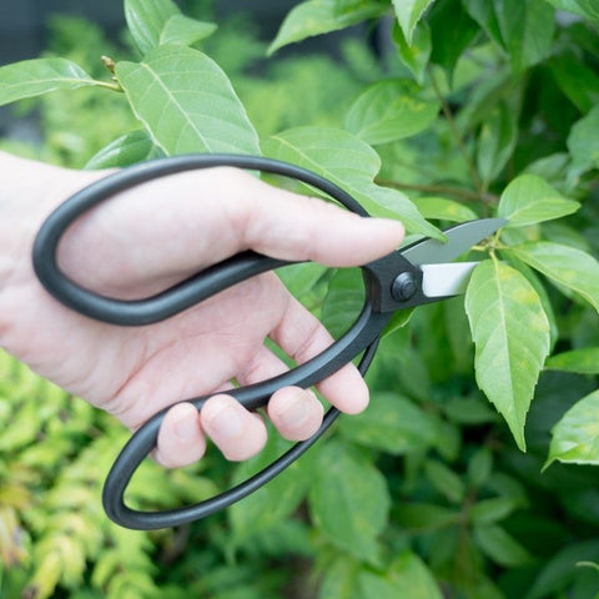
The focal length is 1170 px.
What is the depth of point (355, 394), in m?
0.477
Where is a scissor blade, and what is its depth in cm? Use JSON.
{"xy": [452, 242], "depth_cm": 47.9}
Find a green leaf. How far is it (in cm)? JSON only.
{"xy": [506, 340], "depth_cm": 44.3}
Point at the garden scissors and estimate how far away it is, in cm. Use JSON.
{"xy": [362, 338], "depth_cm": 46.9}
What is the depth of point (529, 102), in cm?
67.2
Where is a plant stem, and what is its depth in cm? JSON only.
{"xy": [457, 135], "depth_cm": 60.3}
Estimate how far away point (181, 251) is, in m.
0.434
